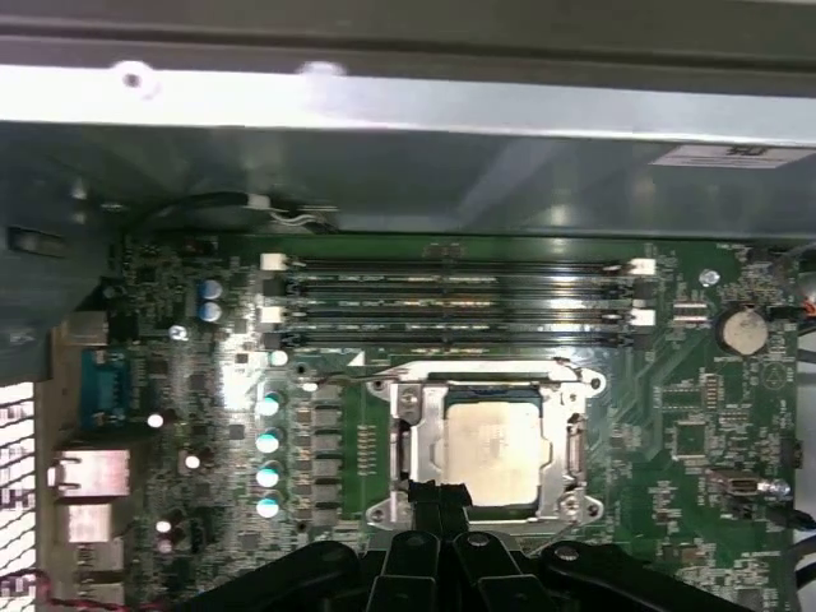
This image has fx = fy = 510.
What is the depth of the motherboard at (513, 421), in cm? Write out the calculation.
Real size ≈ 30.8 cm
Edge pixels: (80, 417), (793, 424)
Size in the image = √((793 − 80)² + (424 − 417)²) = 713 px
Distance = focal length × real size / size in the image = 510 × 30.8 / 713 = 22.0 cm
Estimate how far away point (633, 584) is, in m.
0.098
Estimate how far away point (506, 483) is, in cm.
21.3
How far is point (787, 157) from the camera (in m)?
0.110
